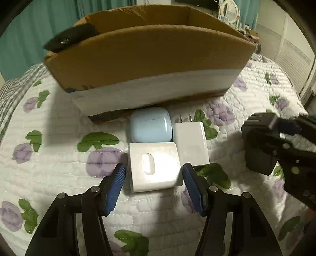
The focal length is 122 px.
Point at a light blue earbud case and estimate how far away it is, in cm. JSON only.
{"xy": [151, 128], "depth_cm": 13.5}
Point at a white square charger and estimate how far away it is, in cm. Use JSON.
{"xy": [155, 166], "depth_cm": 11.2}
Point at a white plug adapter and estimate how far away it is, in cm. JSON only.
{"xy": [190, 144], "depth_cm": 13.0}
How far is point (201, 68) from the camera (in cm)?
10.2
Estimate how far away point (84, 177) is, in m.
0.11
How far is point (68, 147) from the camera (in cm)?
12.6
